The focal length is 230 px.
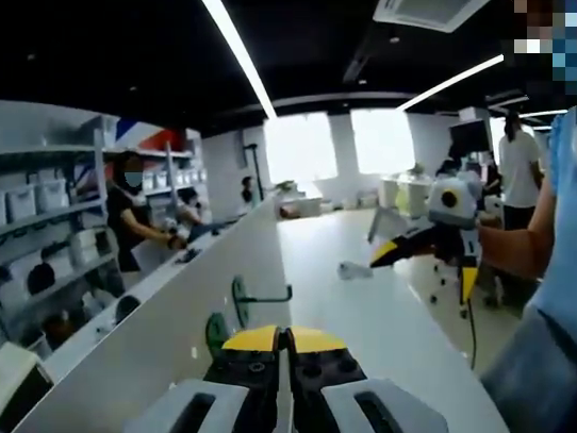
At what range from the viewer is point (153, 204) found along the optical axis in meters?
2.874

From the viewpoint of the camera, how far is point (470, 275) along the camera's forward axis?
222 millimetres

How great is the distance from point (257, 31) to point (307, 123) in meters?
2.959

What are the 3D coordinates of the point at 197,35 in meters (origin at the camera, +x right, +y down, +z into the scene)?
(-0.999, -2.063, 1.801)

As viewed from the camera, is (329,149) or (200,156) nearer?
(200,156)

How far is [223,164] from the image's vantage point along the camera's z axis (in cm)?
457.8

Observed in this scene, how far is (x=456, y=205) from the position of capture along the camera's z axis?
25.0cm

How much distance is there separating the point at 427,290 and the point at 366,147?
4.022 m

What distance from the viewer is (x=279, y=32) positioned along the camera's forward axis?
7.238 ft

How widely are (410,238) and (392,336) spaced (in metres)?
0.325

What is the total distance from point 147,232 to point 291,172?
422.3 cm

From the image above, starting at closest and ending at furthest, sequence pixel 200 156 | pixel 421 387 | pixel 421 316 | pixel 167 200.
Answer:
pixel 421 387, pixel 421 316, pixel 167 200, pixel 200 156

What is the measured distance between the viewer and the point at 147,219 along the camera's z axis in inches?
52.10

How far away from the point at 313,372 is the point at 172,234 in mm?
1345

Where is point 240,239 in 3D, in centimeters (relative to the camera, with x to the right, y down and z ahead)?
(-4.2, 2.0, 19.4)

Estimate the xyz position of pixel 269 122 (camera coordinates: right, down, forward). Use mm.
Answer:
(-420, -2184, 4965)

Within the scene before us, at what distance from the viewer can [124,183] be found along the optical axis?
119.2 cm

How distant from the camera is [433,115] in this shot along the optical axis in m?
4.732

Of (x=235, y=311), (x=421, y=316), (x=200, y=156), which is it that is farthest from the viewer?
(x=200, y=156)

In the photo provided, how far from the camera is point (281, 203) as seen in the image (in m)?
3.566

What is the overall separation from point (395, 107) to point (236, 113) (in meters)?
3.810

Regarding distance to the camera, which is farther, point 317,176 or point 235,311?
point 317,176

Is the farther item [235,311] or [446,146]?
[446,146]
